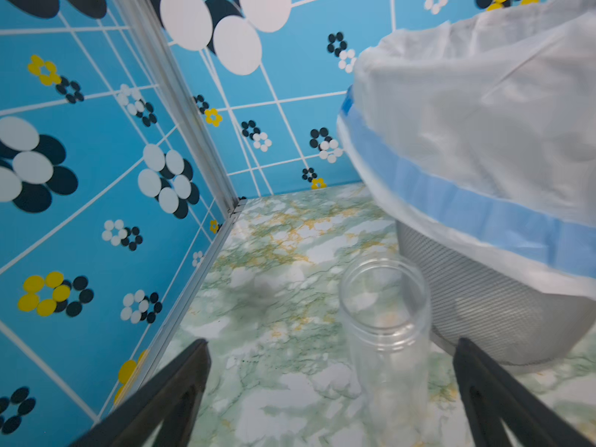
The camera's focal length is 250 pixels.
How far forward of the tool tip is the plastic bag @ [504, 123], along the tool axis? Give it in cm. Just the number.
5.0
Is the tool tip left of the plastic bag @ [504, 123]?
Yes.
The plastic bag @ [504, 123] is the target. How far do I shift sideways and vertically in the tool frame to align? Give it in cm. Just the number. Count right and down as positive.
[7.7, -7.0]
